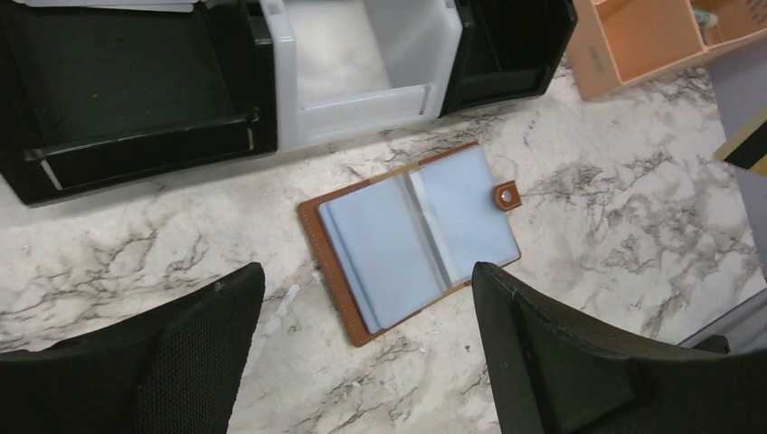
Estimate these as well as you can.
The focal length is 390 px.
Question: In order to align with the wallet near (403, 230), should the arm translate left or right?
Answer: right

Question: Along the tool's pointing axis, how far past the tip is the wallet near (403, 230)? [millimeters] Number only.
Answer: 94

